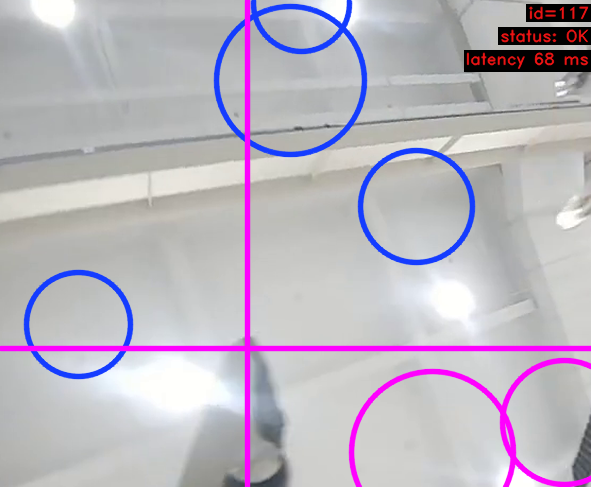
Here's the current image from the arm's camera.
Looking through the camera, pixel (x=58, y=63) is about 340cm away.
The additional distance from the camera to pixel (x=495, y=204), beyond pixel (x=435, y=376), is 49cm.
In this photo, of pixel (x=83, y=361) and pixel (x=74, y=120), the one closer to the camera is pixel (x=83, y=361).
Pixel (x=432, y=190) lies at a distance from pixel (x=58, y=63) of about 239cm.
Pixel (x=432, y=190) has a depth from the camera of 357cm.
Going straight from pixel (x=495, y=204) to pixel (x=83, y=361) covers 285cm.
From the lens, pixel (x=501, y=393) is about 320cm away.
